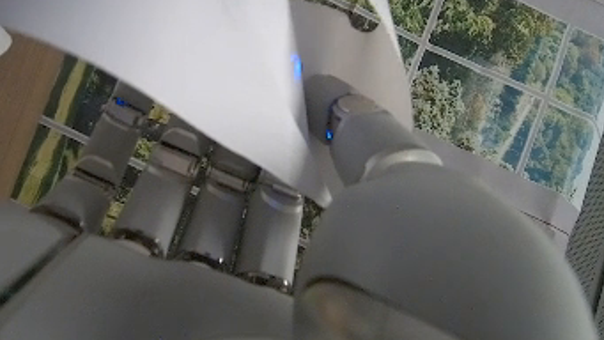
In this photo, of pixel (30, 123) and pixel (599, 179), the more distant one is pixel (599, 179).
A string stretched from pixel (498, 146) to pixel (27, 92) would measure 26.7 in.
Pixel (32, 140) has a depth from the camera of 21.4 in.
